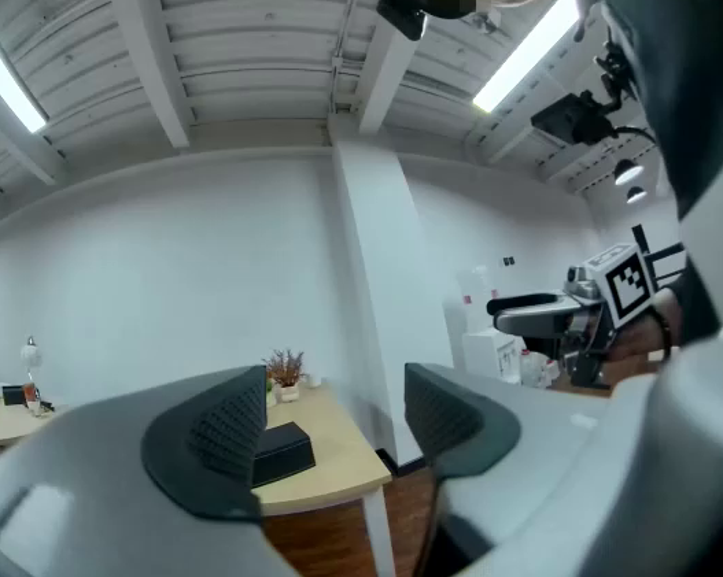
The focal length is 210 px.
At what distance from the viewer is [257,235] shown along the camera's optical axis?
134.7 centimetres

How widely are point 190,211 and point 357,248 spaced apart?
1.308 metres

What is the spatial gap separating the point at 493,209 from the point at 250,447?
291.8 centimetres

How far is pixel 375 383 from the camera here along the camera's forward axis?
1.371 metres

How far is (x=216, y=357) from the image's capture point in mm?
1151

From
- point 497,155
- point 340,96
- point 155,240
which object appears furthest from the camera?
point 497,155

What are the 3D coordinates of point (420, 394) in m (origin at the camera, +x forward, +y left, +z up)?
(0.082, -0.025, -0.044)

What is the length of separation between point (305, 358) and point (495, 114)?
328.6cm

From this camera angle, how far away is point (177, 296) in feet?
3.626

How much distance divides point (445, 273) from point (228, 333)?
179.7 centimetres

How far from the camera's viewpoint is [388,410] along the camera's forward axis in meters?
1.241

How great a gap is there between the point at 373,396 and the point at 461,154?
282.2 centimetres

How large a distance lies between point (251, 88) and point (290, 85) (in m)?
0.313

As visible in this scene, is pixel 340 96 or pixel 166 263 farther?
pixel 340 96

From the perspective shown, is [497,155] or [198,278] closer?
[198,278]

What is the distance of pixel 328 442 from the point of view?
596 millimetres

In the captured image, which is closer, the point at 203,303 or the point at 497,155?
the point at 203,303

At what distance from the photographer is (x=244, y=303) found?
1.264 meters

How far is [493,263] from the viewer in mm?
2060

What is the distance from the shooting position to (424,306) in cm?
139.0

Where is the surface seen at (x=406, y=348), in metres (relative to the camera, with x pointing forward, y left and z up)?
(1.301, -0.290, -0.384)

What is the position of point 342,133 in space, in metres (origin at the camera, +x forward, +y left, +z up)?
(1.482, 0.136, 1.321)

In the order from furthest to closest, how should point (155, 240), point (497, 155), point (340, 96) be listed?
1. point (497, 155)
2. point (340, 96)
3. point (155, 240)
